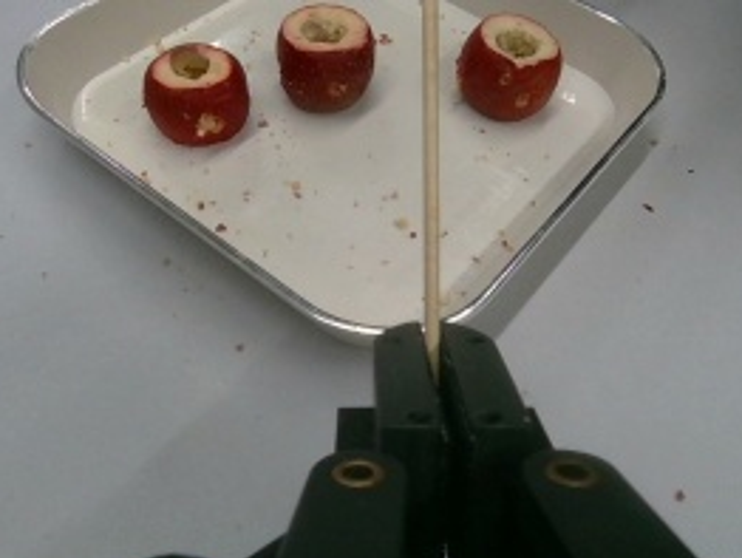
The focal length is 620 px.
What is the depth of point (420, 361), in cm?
8.7
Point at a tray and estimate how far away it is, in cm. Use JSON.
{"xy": [295, 196], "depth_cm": 17.1}
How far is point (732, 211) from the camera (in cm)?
18.5
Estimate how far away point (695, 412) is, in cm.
15.0
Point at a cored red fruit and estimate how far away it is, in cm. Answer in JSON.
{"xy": [196, 83], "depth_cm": 16.5}
